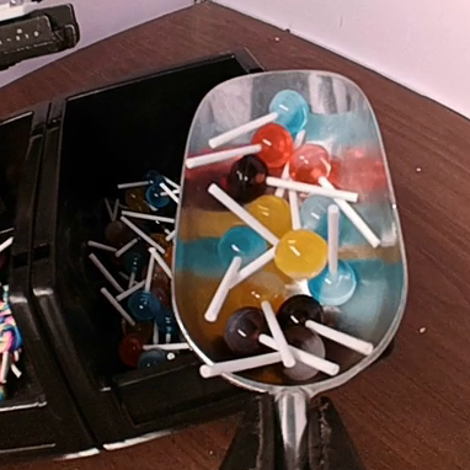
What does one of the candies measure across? About 14mm.
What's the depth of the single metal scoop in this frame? About 126mm.
